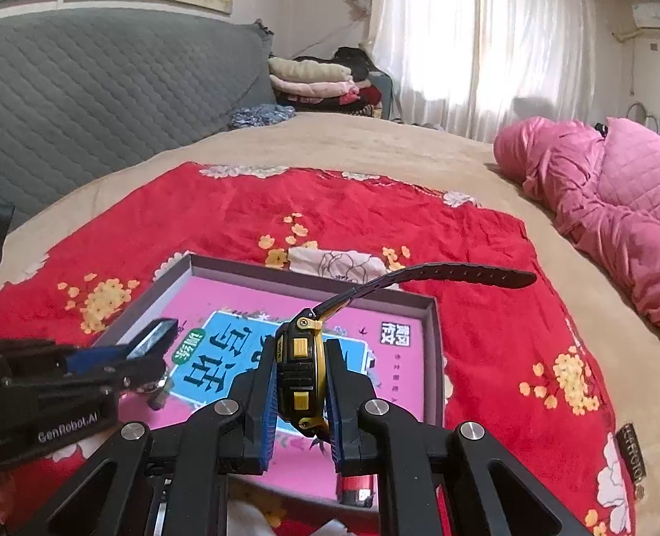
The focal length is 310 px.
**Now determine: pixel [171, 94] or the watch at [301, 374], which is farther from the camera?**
pixel [171, 94]

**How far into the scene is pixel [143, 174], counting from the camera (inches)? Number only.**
27.3

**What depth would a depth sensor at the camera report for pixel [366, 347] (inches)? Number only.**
11.6

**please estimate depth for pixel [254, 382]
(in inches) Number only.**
3.3

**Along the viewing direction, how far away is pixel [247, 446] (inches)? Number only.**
2.5

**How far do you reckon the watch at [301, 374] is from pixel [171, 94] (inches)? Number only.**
46.3

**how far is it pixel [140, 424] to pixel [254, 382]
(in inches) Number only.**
1.4

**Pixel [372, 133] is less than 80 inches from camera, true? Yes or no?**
Yes

